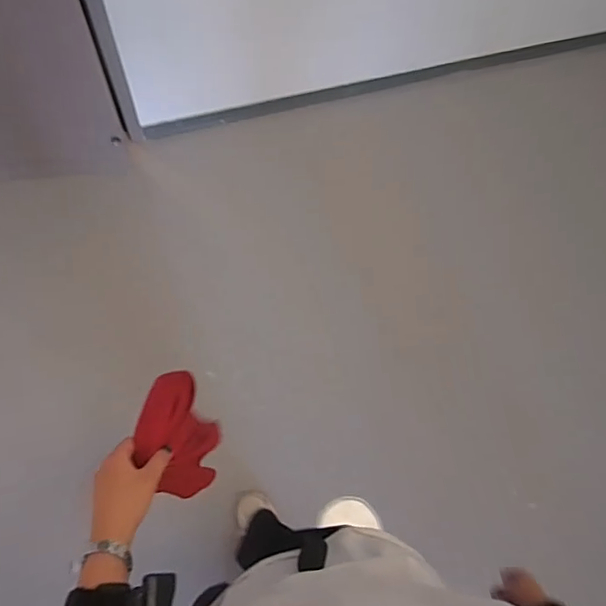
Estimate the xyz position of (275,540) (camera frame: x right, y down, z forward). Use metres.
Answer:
(-0.071, 0.607, 1.270)

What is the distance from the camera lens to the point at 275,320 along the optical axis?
1609mm

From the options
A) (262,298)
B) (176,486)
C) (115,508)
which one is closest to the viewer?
(115,508)

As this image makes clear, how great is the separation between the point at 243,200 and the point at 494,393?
37.15 inches

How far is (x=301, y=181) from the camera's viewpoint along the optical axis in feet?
5.072

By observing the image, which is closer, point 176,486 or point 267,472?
point 176,486

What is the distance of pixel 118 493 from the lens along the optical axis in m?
0.500

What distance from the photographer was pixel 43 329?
1583 mm

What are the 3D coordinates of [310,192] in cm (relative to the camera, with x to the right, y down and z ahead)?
(2.3, -34.1, 153.9)

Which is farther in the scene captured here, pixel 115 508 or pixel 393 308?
pixel 393 308

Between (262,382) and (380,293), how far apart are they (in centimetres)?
48.3

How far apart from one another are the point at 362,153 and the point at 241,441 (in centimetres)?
96.9

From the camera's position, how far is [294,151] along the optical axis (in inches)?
60.50

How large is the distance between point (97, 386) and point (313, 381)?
2.270 feet

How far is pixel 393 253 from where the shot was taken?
1424 millimetres

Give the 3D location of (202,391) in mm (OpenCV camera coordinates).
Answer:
(-326, 286, 1611)

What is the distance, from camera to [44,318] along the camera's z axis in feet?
5.217

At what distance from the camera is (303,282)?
62.11 inches

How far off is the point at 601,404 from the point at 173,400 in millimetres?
874

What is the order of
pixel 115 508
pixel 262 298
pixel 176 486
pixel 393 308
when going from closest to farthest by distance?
pixel 115 508 → pixel 176 486 → pixel 393 308 → pixel 262 298

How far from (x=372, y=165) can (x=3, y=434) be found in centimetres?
134.3

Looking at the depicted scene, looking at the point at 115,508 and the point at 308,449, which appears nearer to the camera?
the point at 115,508

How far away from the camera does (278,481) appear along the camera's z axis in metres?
1.547
